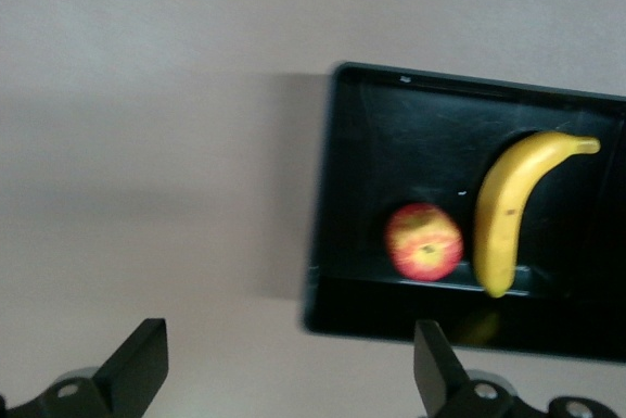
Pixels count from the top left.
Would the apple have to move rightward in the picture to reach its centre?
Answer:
No.
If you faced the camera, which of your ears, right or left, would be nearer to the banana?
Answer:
Left.
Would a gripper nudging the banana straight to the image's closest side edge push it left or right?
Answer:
Right.
